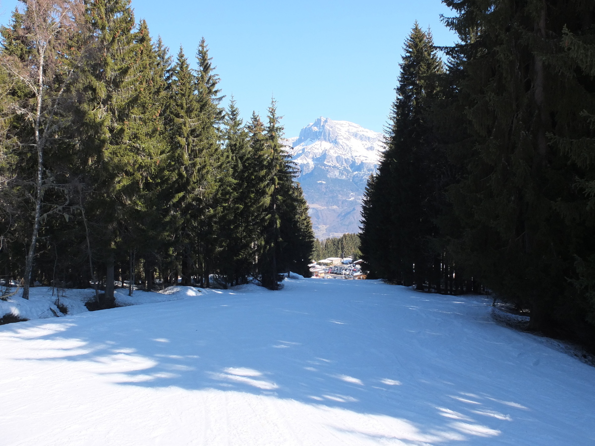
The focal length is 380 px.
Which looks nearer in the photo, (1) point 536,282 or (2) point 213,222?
(1) point 536,282

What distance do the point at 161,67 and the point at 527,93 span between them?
22.6 metres

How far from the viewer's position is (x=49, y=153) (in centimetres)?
1574

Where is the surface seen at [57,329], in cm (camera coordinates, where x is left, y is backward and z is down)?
(610, -968, 271)

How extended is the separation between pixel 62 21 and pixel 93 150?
202 inches

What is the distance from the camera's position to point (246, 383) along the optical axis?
5691 millimetres

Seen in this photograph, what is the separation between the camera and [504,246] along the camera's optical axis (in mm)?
11500

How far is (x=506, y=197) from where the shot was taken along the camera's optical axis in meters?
10.2

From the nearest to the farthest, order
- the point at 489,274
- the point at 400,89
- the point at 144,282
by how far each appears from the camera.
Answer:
the point at 489,274 → the point at 400,89 → the point at 144,282

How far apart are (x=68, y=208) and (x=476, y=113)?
1581cm

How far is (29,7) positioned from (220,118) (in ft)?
66.5

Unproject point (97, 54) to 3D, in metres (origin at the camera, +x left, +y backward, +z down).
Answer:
(8.31, -15.84, -7.03)

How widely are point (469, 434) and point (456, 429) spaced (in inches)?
5.9

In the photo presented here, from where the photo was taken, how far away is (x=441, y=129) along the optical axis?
553 inches

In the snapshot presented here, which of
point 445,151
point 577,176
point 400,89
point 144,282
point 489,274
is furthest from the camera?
point 144,282

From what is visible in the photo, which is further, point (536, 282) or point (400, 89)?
point (400, 89)

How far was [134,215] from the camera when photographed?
1728 centimetres

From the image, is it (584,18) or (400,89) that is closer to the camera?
(584,18)

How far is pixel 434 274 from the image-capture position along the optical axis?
75.1ft

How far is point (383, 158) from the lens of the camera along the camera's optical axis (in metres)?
33.6

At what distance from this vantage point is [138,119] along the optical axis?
18.4 metres

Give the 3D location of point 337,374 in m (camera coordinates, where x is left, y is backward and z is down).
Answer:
(-0.67, -6.33, 2.53)

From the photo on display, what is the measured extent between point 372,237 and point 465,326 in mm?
20760
